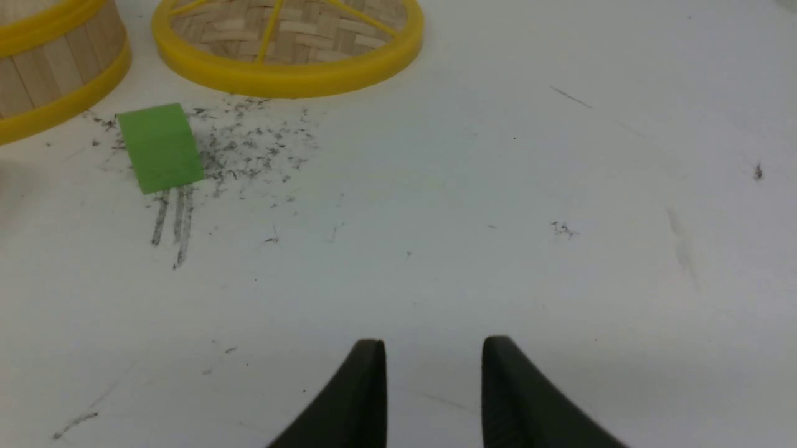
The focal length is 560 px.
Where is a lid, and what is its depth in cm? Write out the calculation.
Pixel: (286, 43)
Edges: (158, 49), (420, 49)
Apparent size = 420 − 158 = 262 px
Real size ≈ 20.0 cm
Depth = focal length × real size ÷ apparent size = 560 × 20.0 ÷ 262 = 42.7 cm
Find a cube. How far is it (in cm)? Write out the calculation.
Pixel: (160, 148)
Edges: (150, 107), (172, 187)
Apparent size = √((172 − 150)² + (187 − 107)²) = 83 px
Real size ≈ 4.6 cm
Depth = focal length × real size ÷ apparent size = 560 × 4.6 ÷ 83 = 31.0 cm
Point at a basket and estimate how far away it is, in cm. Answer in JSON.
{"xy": [56, 68], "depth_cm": 35.7}
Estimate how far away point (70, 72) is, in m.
0.37
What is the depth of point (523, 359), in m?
0.10
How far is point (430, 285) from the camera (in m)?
0.28
